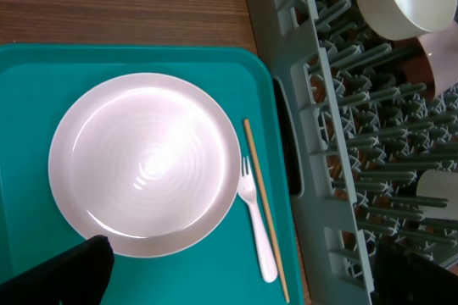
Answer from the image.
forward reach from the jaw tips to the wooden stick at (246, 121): 25.0 cm
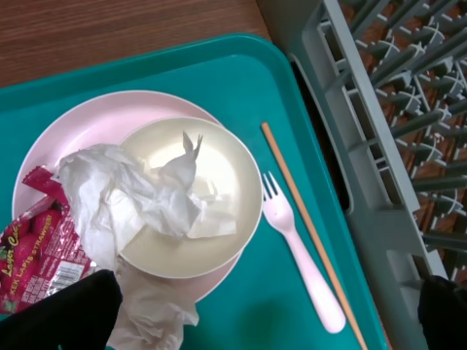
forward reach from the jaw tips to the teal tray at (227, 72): 24.0 cm
